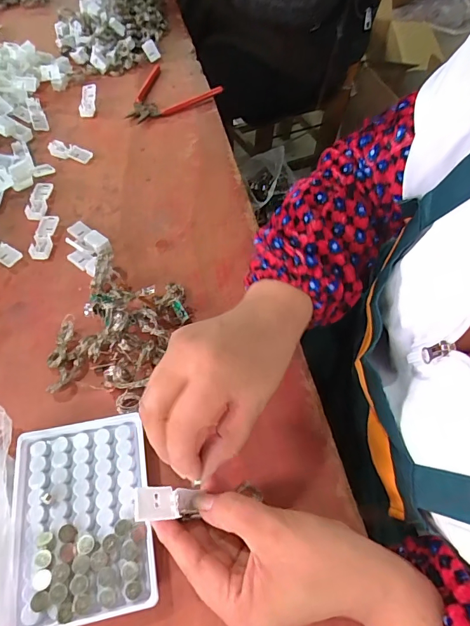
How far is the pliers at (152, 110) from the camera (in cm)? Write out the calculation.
Edges: (151, 70), (219, 94)
Actual size across the line of sight ~ 10.6 cm
Apparent size = sqrt((219 - 151)**2 + (94 - 70)**2) = 72 px
Focal length ~ 400 px
Depth = focal length * actual size / apparent size = 400 * 10.6 / 72 = 58.9 cm
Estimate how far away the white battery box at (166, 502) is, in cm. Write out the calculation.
Edges: (134, 504), (196, 503)
Actual size across the line of sight ~ 4.0 cm
Apparent size = sqrt((196 - 134)**2 + (504 - 503)**2) = 62 px
Depth = focal length * actual size / apparent size = 400 * 4.0 / 62 = 25.8 cm
